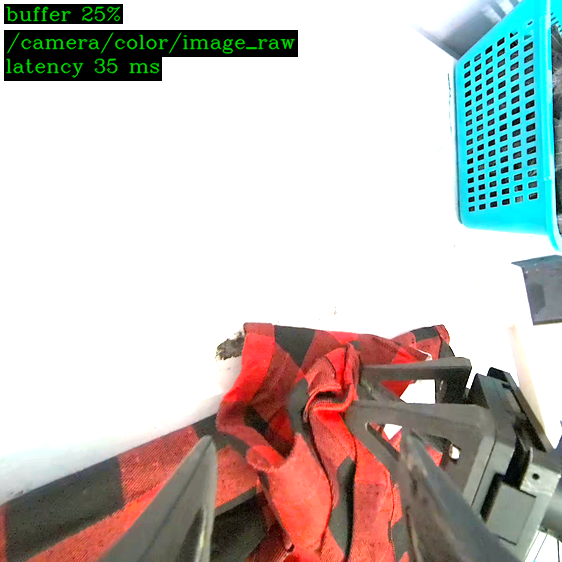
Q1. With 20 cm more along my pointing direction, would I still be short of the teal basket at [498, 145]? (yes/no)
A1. yes

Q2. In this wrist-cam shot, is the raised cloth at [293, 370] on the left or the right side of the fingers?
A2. The answer is left.

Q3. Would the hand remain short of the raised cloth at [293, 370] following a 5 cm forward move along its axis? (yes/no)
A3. yes

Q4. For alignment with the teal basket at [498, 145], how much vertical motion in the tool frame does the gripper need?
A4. The teal basket at [498, 145] is 5.3 cm up.

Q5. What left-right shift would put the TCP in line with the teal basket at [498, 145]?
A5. 20.5 cm right, roughly.

